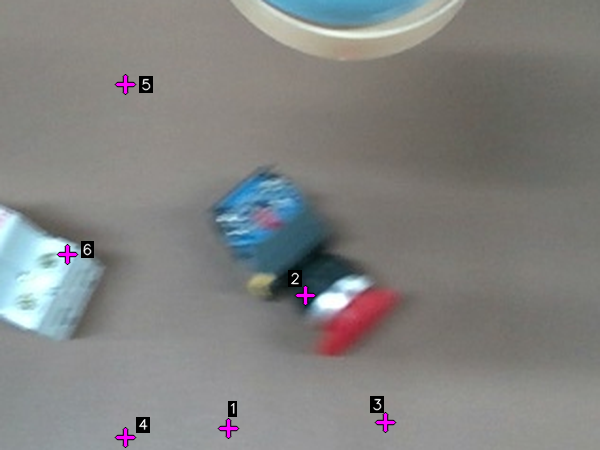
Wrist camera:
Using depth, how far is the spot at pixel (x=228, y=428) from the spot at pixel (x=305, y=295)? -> About 6.5 centimetres.
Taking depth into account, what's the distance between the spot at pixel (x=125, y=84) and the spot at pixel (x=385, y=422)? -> About 19.6 centimetres.
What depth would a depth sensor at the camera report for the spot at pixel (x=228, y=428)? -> About 30.4 centimetres.
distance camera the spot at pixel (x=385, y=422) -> About 30.2 centimetres.
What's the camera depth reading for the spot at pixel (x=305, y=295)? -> About 29.3 centimetres.
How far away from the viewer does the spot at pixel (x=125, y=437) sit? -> About 30.4 centimetres.
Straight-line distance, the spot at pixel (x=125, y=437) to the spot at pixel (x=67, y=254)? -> About 8.2 centimetres.
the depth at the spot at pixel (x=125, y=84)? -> About 34.9 centimetres.
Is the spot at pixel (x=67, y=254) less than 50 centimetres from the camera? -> Yes.
